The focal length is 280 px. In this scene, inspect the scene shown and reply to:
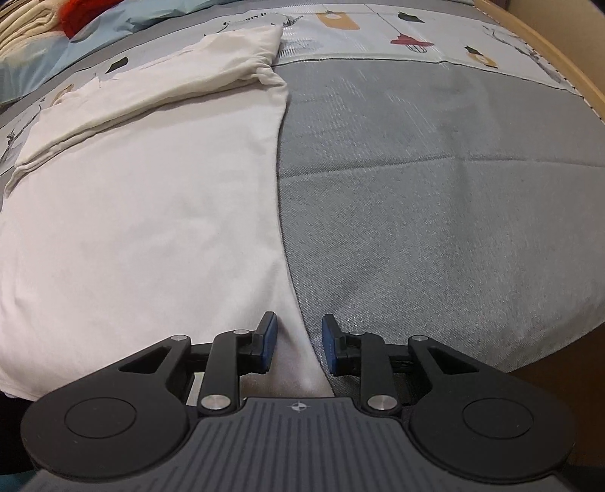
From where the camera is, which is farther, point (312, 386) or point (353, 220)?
point (353, 220)

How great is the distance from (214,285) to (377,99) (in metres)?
0.241

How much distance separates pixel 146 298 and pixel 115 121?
0.841 ft

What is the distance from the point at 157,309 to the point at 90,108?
1.191 ft

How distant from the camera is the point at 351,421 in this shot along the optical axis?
0.052 meters

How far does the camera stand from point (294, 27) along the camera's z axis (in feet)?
1.209

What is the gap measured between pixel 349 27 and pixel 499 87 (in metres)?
0.263

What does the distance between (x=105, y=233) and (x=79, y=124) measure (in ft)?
0.732

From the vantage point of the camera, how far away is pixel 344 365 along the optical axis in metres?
0.093

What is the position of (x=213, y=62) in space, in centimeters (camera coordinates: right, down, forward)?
(-11.3, -25.0, 29.5)

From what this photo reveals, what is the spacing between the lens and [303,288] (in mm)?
175

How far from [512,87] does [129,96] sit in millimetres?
561

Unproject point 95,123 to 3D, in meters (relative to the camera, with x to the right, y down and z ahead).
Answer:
(-0.268, -0.171, 0.270)

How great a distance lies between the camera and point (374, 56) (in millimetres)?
306

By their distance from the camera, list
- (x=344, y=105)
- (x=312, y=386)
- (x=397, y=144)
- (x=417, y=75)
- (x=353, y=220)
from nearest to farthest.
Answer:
(x=312, y=386) < (x=353, y=220) < (x=397, y=144) < (x=344, y=105) < (x=417, y=75)

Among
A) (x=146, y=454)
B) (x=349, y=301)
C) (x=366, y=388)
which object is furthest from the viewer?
(x=349, y=301)

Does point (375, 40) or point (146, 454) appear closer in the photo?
point (146, 454)

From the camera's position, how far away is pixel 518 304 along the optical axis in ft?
0.518

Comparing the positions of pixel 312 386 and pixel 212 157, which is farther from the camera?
pixel 212 157

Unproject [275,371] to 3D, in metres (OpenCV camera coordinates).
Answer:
(-0.014, 0.066, 0.150)

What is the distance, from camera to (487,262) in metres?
0.175

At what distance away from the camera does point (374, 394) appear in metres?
0.060

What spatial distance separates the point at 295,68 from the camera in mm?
295
